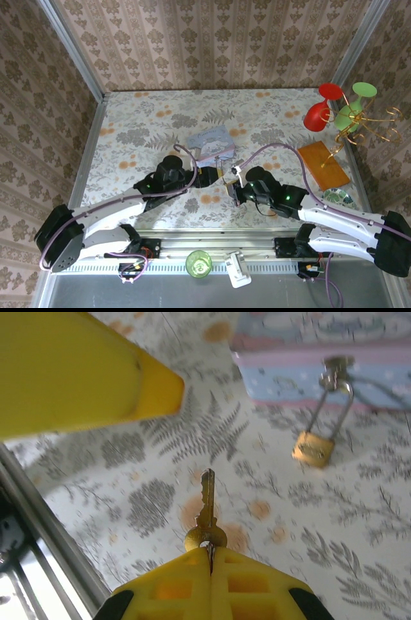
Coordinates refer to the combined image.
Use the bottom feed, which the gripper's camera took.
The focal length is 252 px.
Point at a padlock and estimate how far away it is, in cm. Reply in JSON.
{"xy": [313, 447], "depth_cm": 21.4}
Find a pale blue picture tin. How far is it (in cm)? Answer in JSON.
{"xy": [282, 383], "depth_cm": 22.8}
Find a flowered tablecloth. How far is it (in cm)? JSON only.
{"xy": [160, 504], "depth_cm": 26.6}
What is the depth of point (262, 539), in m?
0.217
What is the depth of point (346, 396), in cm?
22.2
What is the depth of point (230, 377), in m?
0.302
